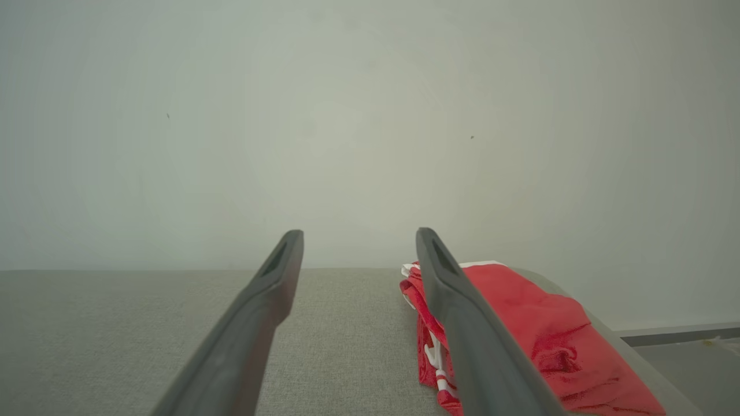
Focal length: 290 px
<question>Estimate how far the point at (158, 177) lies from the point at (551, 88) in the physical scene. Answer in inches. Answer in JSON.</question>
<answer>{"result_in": 31.2}</answer>
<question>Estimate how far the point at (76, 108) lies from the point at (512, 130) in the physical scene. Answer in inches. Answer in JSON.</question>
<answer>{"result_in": 33.2}</answer>
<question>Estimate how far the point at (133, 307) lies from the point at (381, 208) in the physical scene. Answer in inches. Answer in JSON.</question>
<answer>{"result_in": 17.0}</answer>
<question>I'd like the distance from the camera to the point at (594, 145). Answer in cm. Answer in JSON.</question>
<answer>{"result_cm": 57.2}</answer>
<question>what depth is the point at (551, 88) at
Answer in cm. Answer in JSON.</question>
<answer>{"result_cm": 53.4}</answer>
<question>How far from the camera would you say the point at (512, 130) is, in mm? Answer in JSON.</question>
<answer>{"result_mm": 555}</answer>
